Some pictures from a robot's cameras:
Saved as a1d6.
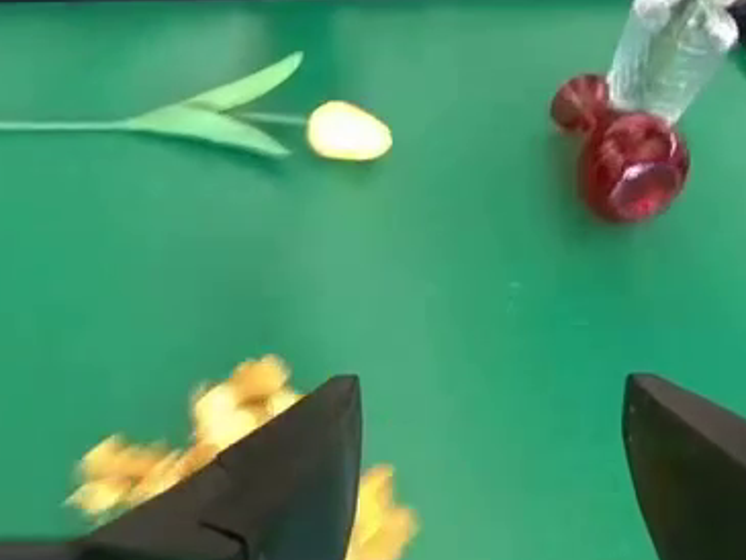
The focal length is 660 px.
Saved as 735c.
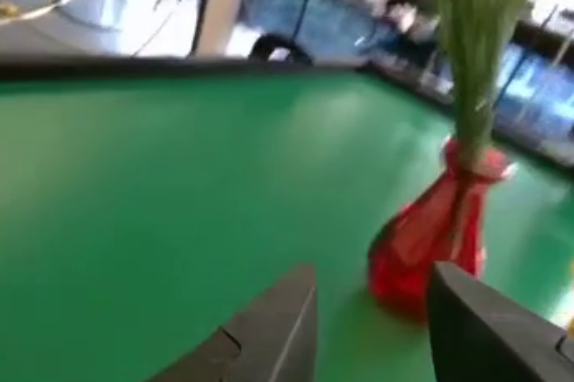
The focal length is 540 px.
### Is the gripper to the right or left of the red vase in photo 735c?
left

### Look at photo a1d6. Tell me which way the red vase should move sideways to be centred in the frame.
left

